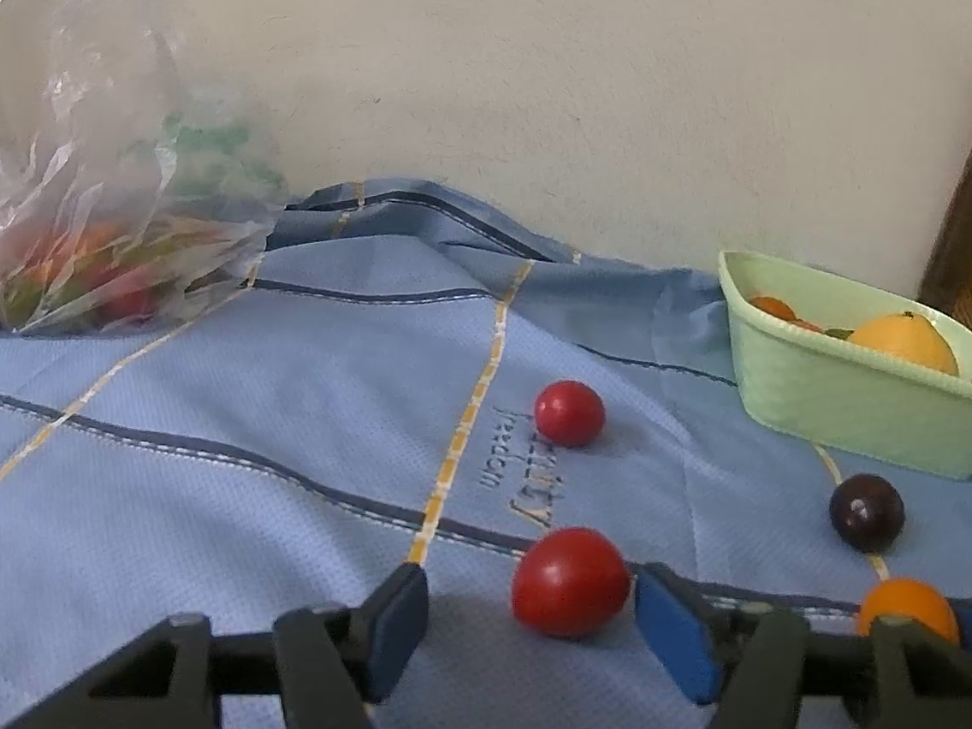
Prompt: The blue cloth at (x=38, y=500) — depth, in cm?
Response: about 16 cm

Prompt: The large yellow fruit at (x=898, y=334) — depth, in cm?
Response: about 27 cm

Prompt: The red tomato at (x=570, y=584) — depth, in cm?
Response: about 15 cm

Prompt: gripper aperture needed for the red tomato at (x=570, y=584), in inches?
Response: about 1 in

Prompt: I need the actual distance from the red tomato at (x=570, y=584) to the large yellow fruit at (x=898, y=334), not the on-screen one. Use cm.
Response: about 21 cm

